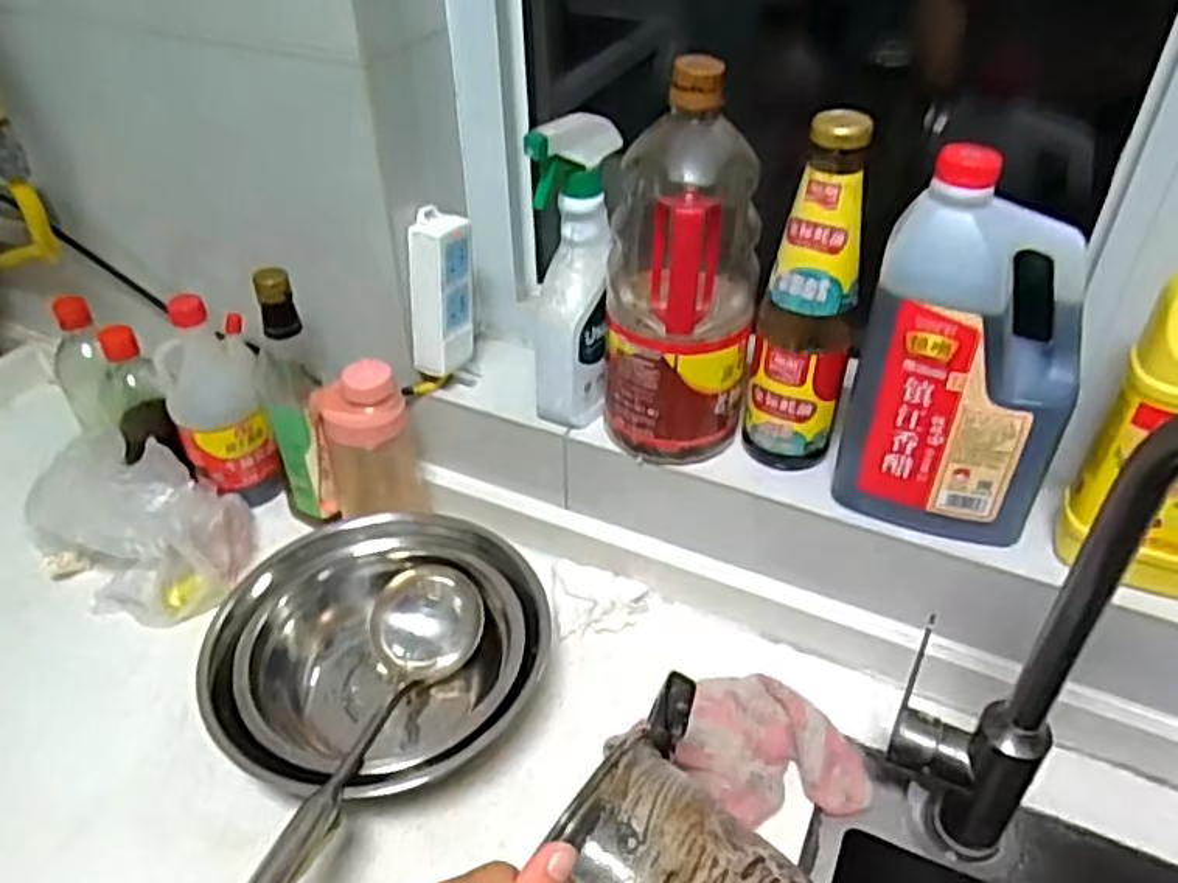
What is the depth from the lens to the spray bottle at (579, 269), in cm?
67.7
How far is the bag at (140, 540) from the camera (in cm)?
77.4
